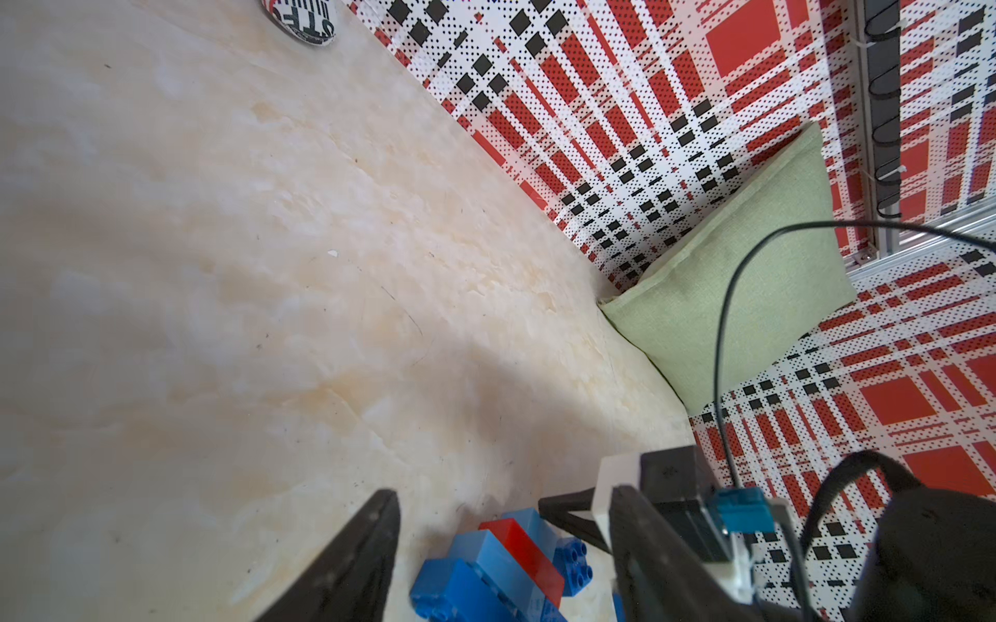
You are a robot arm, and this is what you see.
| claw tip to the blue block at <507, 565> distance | 16 centimetres. |
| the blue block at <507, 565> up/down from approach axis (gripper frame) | Down: 15 centimetres. |
